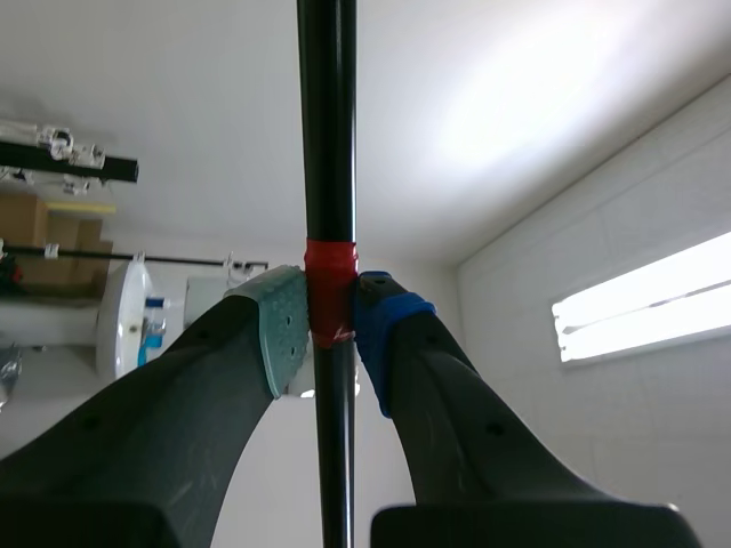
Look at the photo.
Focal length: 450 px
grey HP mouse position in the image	not in the image
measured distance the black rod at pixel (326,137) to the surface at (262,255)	245 centimeters
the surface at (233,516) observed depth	206 centimeters
